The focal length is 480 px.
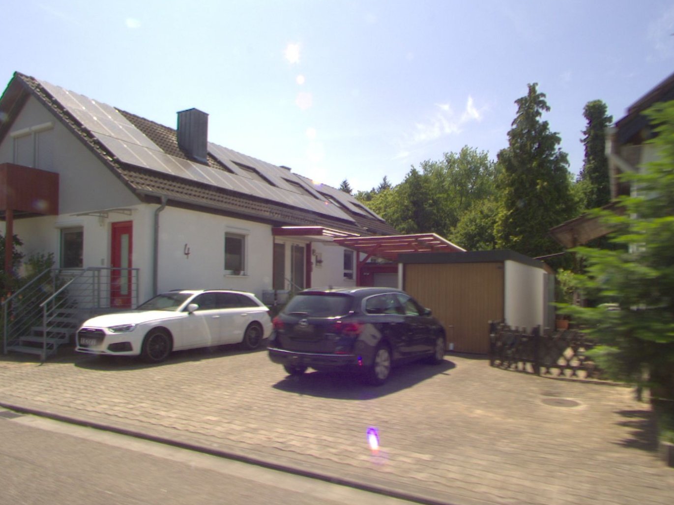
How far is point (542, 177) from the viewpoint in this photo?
23924 millimetres

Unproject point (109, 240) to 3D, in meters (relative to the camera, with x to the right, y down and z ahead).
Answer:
(-5.94, -0.30, 12.67)

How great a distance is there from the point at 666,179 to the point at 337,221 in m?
15.7

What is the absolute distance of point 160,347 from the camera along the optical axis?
9492 mm

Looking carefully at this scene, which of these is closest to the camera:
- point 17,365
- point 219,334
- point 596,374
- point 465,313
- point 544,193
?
point 596,374

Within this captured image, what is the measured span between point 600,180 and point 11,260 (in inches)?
1160

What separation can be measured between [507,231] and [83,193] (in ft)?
62.6

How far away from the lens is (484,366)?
379 inches

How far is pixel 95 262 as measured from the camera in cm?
1284

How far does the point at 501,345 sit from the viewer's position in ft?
34.3

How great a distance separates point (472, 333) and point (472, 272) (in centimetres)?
142

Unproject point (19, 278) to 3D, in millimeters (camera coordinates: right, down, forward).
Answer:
(-7943, 627, 12103)

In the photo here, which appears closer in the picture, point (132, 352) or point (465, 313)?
point (132, 352)

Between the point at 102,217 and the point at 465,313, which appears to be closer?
the point at 465,313

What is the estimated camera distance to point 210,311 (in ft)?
35.1

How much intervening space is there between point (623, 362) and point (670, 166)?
84.6 inches

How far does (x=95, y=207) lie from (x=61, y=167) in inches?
79.1

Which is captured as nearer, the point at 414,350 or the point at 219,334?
the point at 414,350

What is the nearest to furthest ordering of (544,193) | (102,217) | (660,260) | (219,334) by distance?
(660,260), (219,334), (102,217), (544,193)

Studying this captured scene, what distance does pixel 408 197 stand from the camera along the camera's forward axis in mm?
77161

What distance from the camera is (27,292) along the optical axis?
1184 centimetres

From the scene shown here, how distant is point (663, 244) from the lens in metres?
4.50

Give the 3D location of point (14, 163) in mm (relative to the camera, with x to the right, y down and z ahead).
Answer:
(-8418, -2226, 12785)
